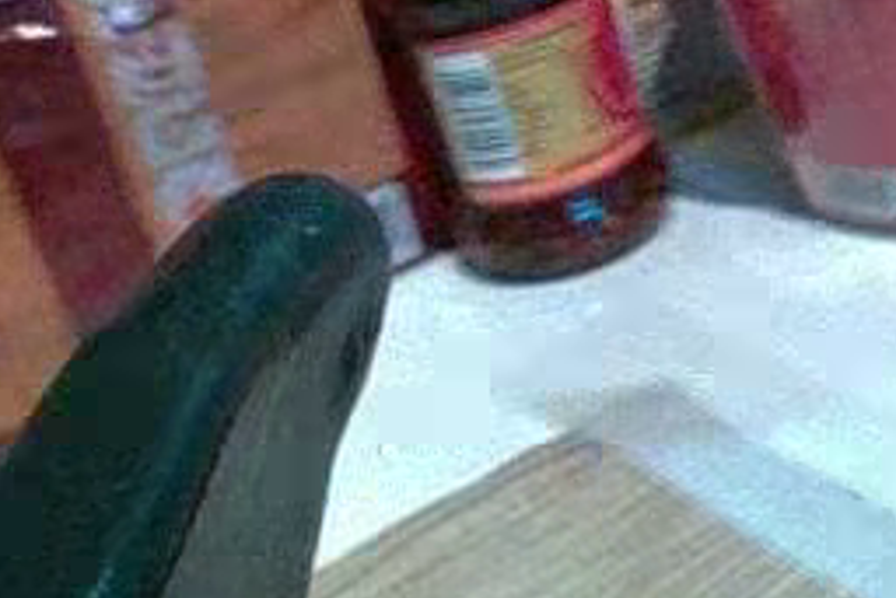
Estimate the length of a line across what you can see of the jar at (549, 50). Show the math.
Real span ≈ 5.0 cm
Edges: (425, 84), (618, 32)
Span in pixels = √((618 - 425)² + (84 - 32)²) = 200 px
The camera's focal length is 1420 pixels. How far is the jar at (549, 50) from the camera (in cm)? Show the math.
Distance from the camera = focal length · real span / span in pixels = 1420 · 5.0 / 200 = 35.5 cm
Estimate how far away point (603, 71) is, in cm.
35.9
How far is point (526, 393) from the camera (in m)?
0.320
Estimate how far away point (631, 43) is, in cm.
39.3
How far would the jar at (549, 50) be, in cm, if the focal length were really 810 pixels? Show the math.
Distance from the camera = focal length · real span / span in pixels = 810 · 5.0 / 200 = 20.2 cm
